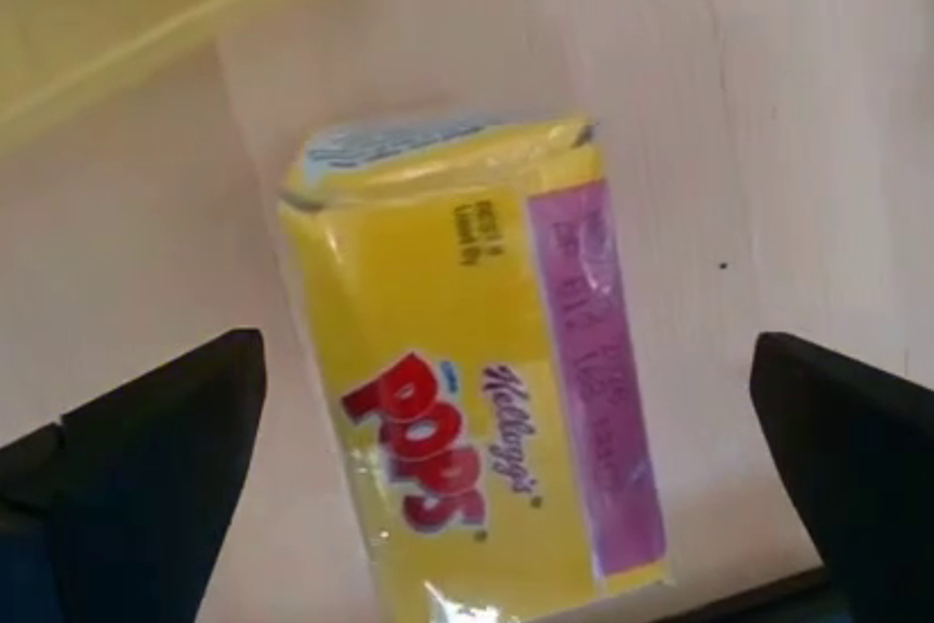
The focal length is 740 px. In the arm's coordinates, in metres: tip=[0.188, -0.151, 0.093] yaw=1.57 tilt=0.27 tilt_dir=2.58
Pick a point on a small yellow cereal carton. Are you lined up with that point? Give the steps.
Small yellow cereal carton: at (446, 212)
Going straight down, the gripper lands at: (518, 366)
Gap right in the image ≈ -0.013 m
Gap up in the image ≈ 0.024 m
Image right, in the arm's axes = (cos(yaw), sin(yaw)) = (cos(1.57), sin(1.57)) = (0.001, 1.000)
Image up, in the arm's axes = (-sin(yaw), cos(yaw)) = (-1.000, 0.001)
Move = gap right × image right + gap up × image up = -0.013 × (0.001, 1.000) + 0.024 × (-1.000, 0.001) = (-0.024, -0.013) m
Target = tip + move = (0.188, -0.151) + (-0.024, -0.013) = (0.164, -0.164) m
Length of the move = √((-0.024)² + (-0.013)²) = 0.027 m
Lined up (within 0.02 m)? 0.027 ≥ 0.02, so no
